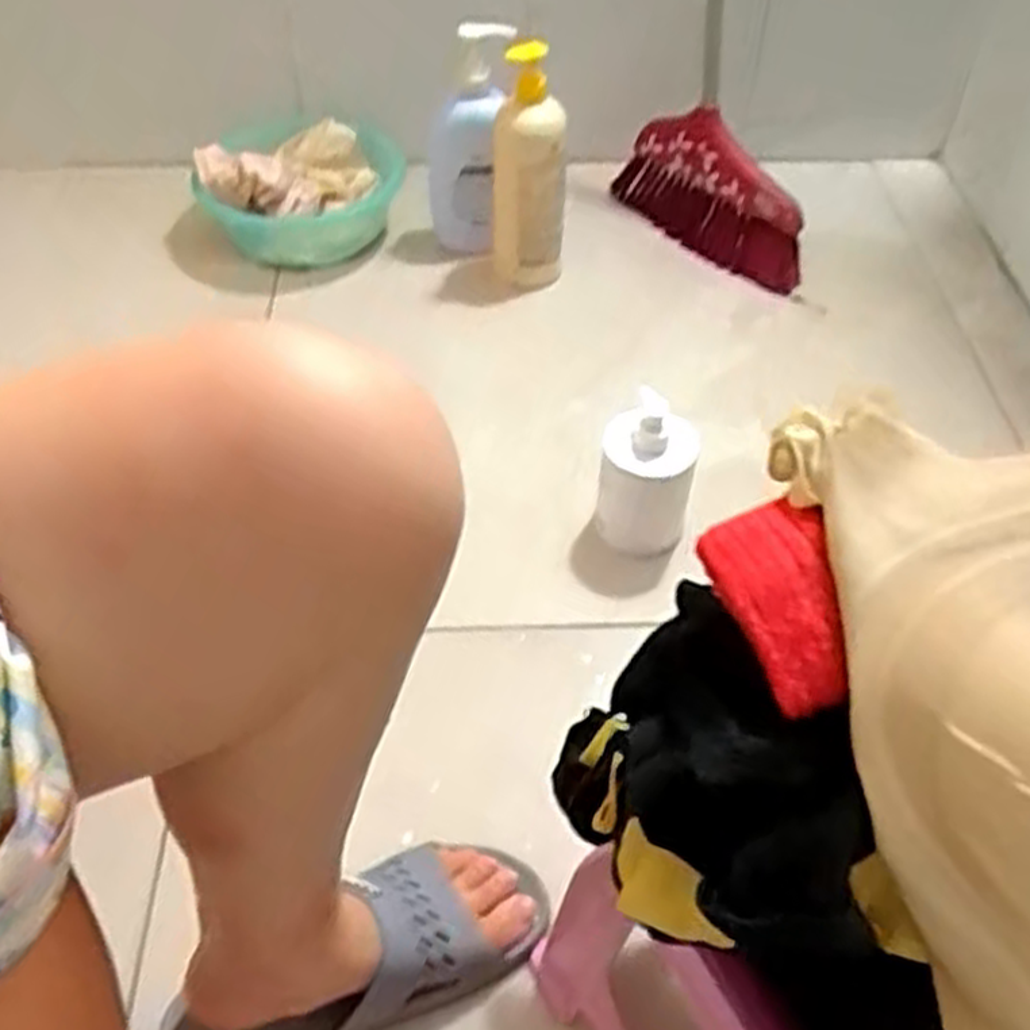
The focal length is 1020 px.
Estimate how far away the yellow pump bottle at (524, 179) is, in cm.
113.9
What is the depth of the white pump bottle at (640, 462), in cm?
91.4
